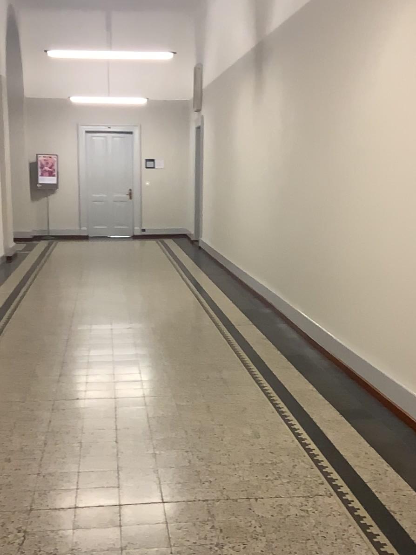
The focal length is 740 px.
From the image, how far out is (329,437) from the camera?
13.8 ft

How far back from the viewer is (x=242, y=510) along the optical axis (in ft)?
10.9

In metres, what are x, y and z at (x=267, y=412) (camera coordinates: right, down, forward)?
(0.37, 0.84, 4.61)

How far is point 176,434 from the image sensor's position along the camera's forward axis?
4243 mm

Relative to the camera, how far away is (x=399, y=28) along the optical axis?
4662 mm

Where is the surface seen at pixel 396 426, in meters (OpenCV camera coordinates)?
(1.11, 0.88, 4.42)

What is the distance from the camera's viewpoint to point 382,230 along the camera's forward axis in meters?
4.98

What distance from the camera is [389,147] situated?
4.85 metres

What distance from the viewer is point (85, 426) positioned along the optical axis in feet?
14.2

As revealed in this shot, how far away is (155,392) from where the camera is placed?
4.97 m

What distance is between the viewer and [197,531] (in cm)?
312
